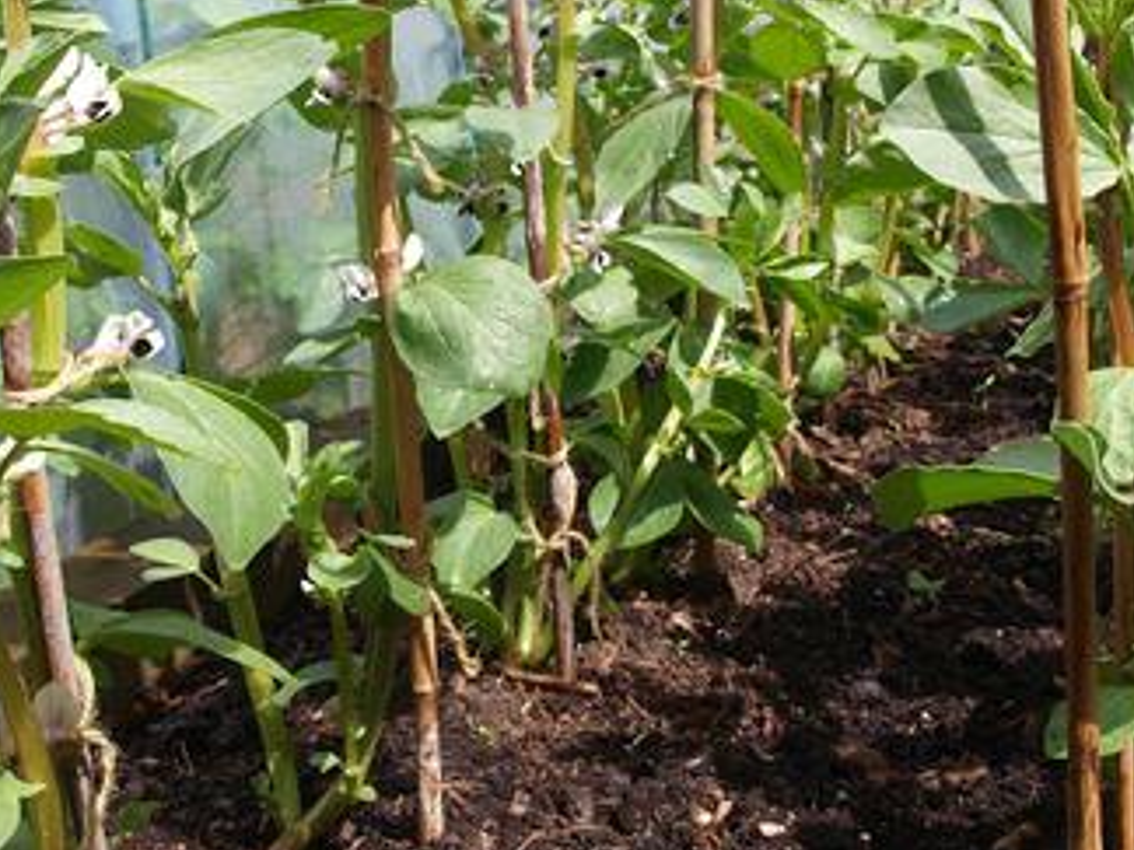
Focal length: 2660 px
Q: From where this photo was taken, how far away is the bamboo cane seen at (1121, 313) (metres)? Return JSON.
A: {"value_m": 1.57}
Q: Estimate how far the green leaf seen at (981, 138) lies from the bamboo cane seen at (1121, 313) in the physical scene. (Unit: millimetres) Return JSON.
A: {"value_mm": 133}
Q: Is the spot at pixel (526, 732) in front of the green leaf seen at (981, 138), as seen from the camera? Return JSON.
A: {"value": false}
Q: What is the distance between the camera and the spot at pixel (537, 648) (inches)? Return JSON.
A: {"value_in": 84}
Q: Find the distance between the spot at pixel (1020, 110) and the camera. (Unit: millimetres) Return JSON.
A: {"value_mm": 1578}
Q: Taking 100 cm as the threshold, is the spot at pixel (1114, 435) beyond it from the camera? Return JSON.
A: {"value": true}
